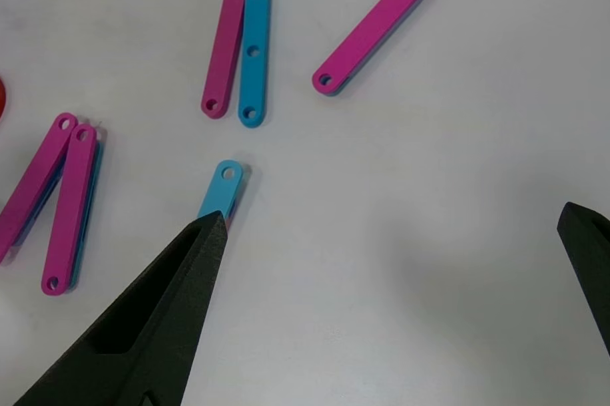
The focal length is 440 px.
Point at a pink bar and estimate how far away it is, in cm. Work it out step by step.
Position in the image: (82, 144)
Edges: (53, 295), (86, 124)
Apparent size = √((86 − 53)² + (295 − 124)²) = 174 px
Physical size ≈ 12.9 cm
Distance = focal length × physical size / apparent size = 440 × 12.9 / 174 = 32.6 cm
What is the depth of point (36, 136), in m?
0.345
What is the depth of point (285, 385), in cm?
27.6
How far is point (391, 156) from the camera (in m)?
0.299
